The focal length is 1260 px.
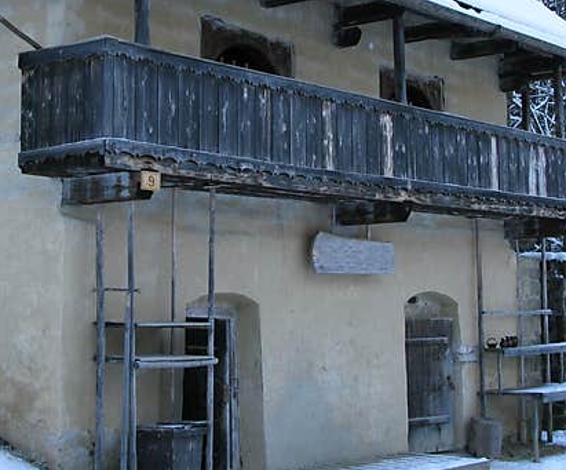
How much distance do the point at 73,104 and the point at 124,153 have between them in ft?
2.40

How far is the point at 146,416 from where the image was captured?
531 inches

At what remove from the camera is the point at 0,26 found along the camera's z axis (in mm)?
13544

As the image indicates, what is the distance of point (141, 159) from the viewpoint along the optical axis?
12.0 metres

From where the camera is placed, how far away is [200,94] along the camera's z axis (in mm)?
12671

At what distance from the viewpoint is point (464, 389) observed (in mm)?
18580

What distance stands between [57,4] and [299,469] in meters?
6.15

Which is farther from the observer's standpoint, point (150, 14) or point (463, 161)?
point (463, 161)

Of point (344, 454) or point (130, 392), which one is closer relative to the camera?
point (130, 392)

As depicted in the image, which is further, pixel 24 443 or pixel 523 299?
pixel 523 299

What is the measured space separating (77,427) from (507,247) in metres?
9.04

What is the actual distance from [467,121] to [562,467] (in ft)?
15.7

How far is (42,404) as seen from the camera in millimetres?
12722

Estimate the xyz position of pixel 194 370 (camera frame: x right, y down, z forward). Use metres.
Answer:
(-1.01, 1.54, 14.59)

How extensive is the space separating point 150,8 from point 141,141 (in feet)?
8.55

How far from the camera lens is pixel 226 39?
48.9 ft

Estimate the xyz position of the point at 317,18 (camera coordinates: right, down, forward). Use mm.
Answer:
(450, -2828, 16296)

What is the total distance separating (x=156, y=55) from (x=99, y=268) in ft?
7.16

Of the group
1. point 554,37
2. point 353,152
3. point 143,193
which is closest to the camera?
point 143,193

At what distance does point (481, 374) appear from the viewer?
18.8 meters

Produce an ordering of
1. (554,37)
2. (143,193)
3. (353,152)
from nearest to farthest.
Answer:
1. (143,193)
2. (353,152)
3. (554,37)

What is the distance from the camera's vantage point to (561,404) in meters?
20.8

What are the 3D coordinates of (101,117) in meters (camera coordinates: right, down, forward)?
(-1.69, -1.09, 11.67)
